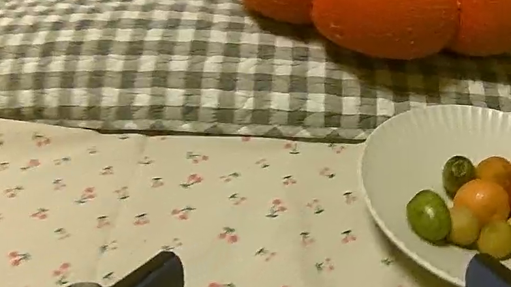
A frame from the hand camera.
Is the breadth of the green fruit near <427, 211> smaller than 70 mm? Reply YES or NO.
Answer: YES
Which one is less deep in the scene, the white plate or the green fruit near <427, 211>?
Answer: the green fruit
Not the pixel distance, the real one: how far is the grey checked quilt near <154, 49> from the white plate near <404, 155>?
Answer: about 243 mm
